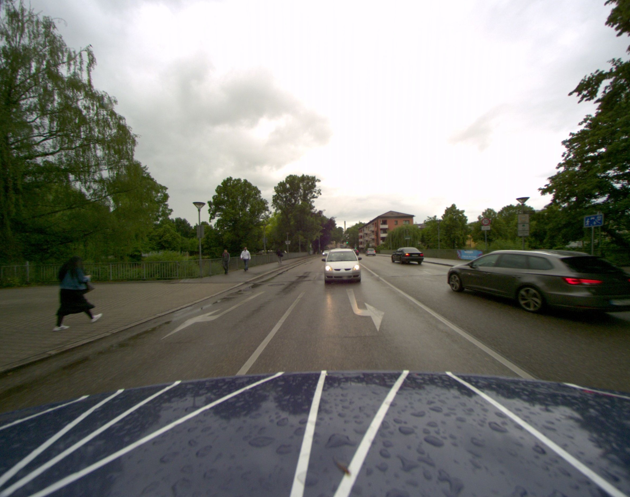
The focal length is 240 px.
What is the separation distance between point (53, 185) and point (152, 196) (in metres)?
6.17

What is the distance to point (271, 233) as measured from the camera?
258 ft

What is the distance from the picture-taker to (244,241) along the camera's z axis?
5934cm

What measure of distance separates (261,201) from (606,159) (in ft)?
182

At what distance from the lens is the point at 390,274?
45.6ft

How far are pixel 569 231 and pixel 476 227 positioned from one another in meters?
51.3

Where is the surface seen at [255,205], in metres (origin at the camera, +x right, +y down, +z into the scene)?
(-14.10, -10.32, 59.14)

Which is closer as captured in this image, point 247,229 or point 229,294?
point 229,294

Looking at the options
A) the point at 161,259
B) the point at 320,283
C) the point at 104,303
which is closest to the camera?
the point at 104,303

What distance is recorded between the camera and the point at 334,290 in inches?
441

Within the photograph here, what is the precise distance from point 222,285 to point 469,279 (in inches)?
414

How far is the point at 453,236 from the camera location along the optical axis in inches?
2599

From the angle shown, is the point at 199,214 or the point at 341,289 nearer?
the point at 341,289

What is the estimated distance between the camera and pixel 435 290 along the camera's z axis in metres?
8.90

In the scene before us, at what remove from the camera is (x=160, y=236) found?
207 feet

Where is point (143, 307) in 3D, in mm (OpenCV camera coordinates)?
(-5328, 1836, 7800)

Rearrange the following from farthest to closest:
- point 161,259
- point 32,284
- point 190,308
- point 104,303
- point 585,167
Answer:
point 161,259 → point 585,167 → point 32,284 → point 104,303 → point 190,308

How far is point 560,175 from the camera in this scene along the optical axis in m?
17.9

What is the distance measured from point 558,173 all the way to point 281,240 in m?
62.8

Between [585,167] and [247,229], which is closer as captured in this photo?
[585,167]

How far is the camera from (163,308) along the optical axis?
7.67m

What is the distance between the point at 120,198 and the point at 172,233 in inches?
1670

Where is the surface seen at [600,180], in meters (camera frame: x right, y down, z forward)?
(18.31, -4.34, 14.89)
